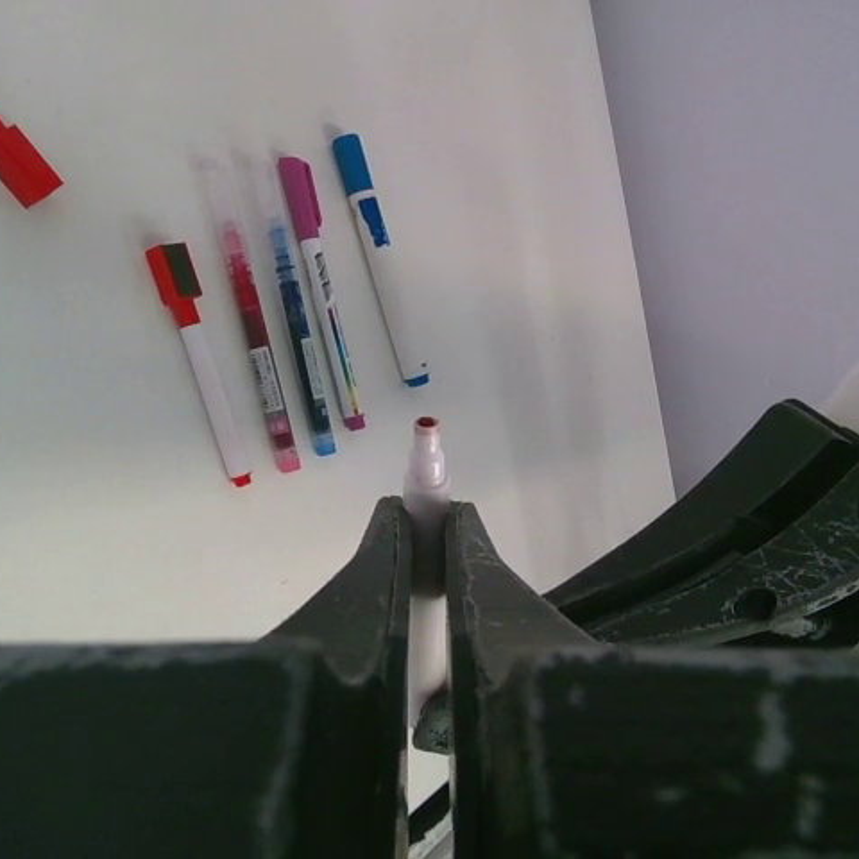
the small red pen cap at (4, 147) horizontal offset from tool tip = left 144 mm
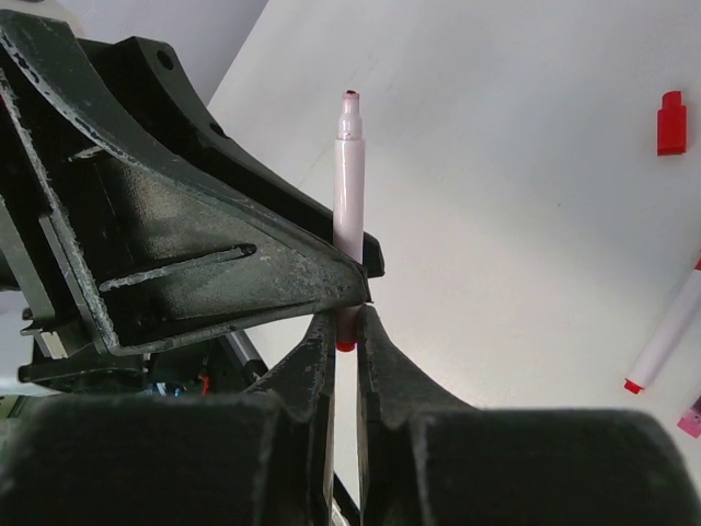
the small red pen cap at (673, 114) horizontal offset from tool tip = right 178 mm
